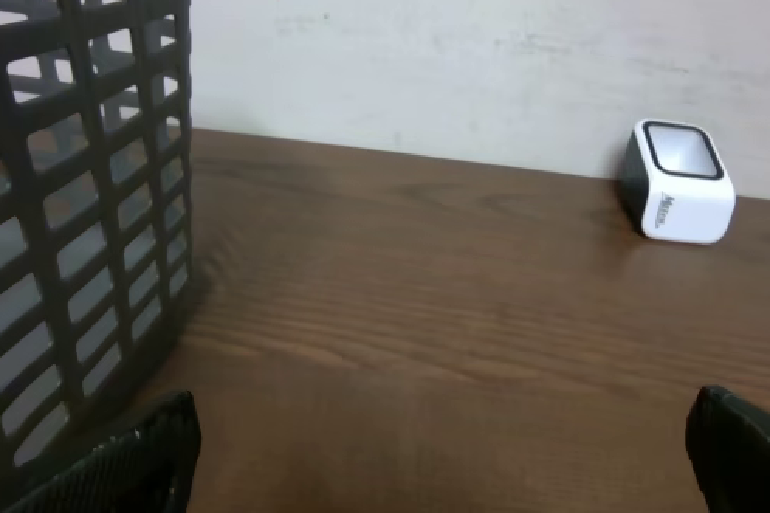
For a straight-on approach to the basket at (67, 37), what lateral and vertical repositioning does the gripper need first? Tell me briefly. About 123 mm left and 59 mm up.
distance camera the basket at (67, 37)
Tell me briefly. The basket at (67, 37) sits about 163 mm away.
